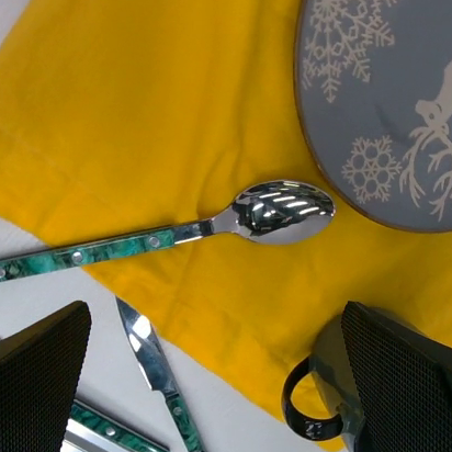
Sideways bump of the glossy dark handled mug at x=328, y=361 with the gripper: leading edge is left or right, camera view? right
If the photo were rotated 90 degrees clockwise, would the spoon handle at x=75, y=256 appear above or below the glossy dark handled mug at x=328, y=361? above
Which side edge, left or right, would the plate at x=436, y=103 leave the frame through if it took the shortest horizontal path out? right
Measuring distance in pixels from the image's bottom edge, which of the spoon handle at x=75, y=256 or the glossy dark handled mug at x=328, y=361 is farther? the spoon handle
If this image were rotated 180 degrees, which side of the gripper would the knife at x=140, y=334 be on, left or right? right
